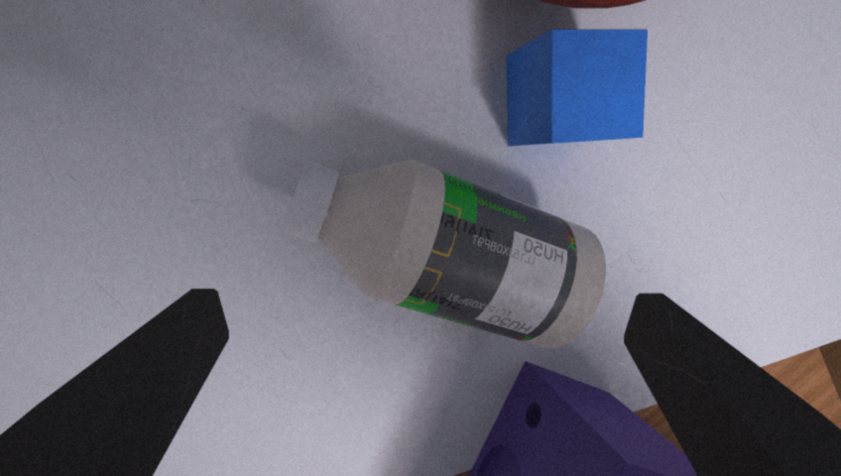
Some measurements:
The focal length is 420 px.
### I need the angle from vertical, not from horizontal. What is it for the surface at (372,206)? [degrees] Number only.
51

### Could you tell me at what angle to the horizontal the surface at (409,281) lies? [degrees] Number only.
27

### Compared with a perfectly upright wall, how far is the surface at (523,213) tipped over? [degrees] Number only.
33

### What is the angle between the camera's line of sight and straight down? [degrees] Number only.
17

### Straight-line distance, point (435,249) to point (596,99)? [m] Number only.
0.09

